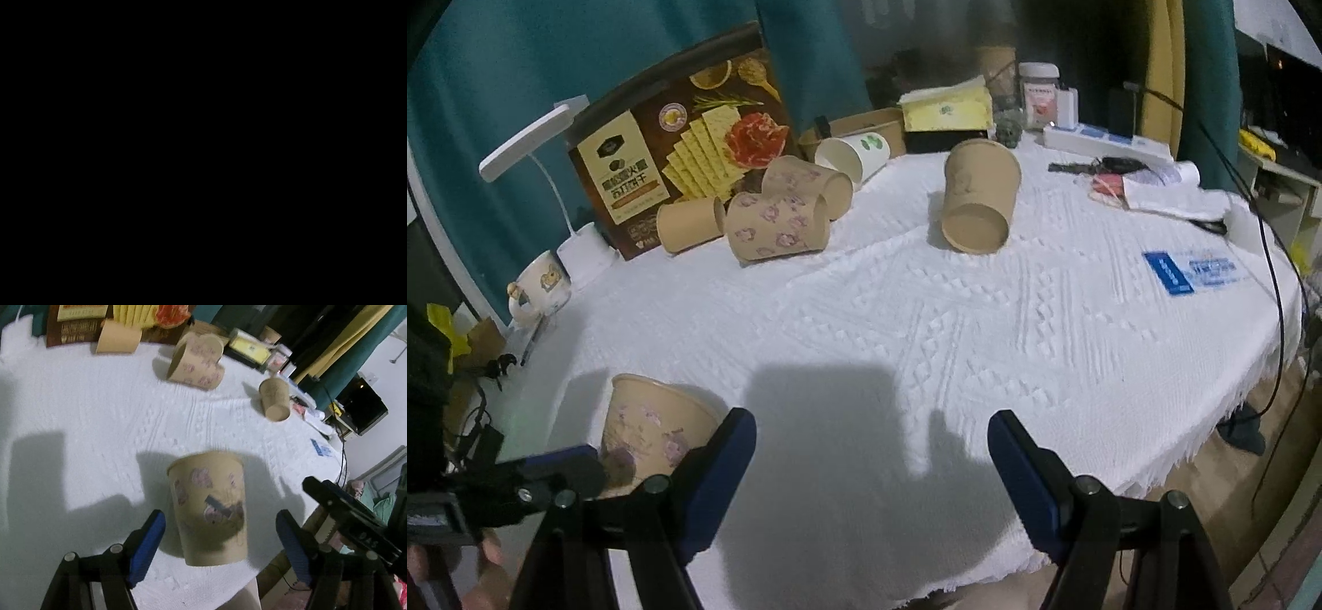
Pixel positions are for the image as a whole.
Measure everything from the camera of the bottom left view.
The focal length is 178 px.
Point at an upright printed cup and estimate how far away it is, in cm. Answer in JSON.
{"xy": [209, 508], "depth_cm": 12.5}
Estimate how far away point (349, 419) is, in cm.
132.6
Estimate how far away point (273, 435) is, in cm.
34.0
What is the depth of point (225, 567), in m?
0.162
